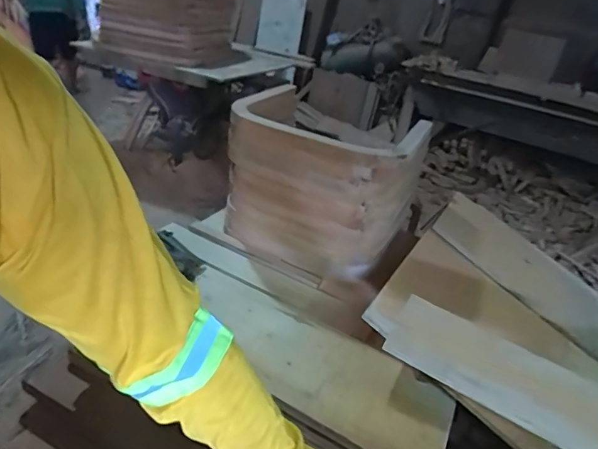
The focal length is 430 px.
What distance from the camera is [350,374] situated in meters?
1.027

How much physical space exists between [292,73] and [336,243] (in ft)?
6.101

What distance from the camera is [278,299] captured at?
3.986 feet

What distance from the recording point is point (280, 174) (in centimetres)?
122.2

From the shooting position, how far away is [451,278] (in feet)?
3.986

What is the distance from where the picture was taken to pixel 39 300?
0.923 ft

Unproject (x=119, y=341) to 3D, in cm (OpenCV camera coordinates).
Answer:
(-14.1, 9.3, 33.7)

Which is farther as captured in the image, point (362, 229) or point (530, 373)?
point (362, 229)

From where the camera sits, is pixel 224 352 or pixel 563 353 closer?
pixel 224 352

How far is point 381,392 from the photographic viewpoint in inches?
39.22

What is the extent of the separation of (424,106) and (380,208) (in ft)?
5.788

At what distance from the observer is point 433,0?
8.143 ft

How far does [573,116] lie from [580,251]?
83.6 centimetres

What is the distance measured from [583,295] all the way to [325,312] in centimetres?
99.2

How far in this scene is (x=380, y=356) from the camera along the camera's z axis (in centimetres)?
106.9

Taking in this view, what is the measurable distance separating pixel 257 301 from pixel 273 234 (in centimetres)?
22.9

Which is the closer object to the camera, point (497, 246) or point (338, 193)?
point (338, 193)

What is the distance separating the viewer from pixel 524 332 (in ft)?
3.925

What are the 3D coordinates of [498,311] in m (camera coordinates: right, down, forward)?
(0.555, 0.242, 1.195)

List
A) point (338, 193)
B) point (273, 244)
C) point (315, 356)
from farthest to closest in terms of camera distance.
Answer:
point (273, 244) > point (338, 193) > point (315, 356)

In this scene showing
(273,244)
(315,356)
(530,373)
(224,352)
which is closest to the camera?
(224,352)

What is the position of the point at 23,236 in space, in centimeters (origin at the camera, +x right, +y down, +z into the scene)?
(-14.7, 0.7, 22.7)

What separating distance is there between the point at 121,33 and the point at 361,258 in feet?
4.996
